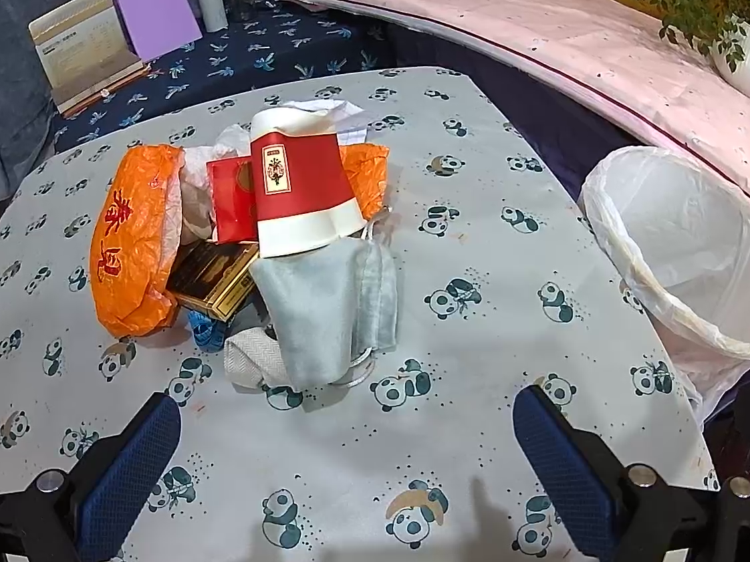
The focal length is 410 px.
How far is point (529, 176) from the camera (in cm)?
34.2
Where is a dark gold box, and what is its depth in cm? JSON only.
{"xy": [212, 279], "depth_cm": 25.3}
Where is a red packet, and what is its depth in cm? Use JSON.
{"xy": [230, 199], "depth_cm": 26.2}
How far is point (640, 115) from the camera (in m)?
0.362
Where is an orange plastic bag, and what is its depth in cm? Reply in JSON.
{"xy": [129, 246], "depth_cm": 24.5}
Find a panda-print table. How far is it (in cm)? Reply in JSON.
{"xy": [410, 560], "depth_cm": 16.8}
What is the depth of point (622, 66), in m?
0.444
